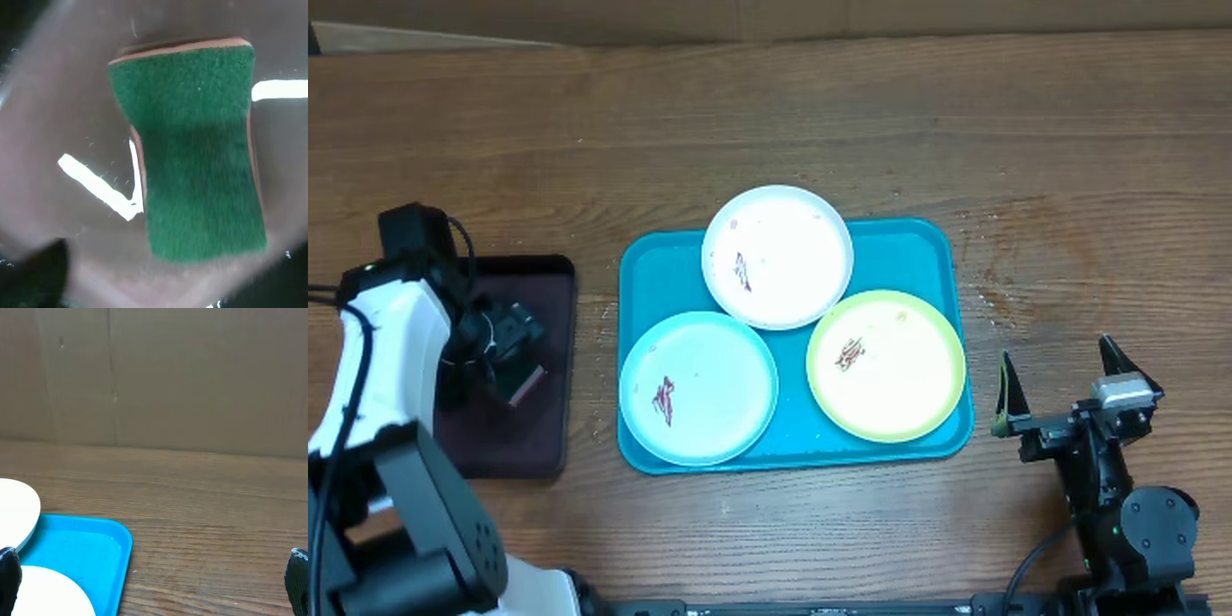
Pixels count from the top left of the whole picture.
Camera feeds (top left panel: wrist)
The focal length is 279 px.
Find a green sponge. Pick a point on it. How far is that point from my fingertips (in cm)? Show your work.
Where the fingertips would meet: pixel (189, 253), depth ≈ 9.5 cm
Green sponge: pixel (193, 154), depth ≈ 11.1 cm
Ahead = object depth − fingertip depth = 11.1 − 9.5 = 1.6 cm
Right of the fingertips ≈ 0.1 cm
Down from the fingertips ≈ -3.4 cm
Total distance = √(ahead² + right² + down²) = √(1.6² + 0.1² + (-3.4)²) = 3.8 cm
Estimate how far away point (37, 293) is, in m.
0.080
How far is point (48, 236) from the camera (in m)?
0.162
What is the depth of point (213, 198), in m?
0.115
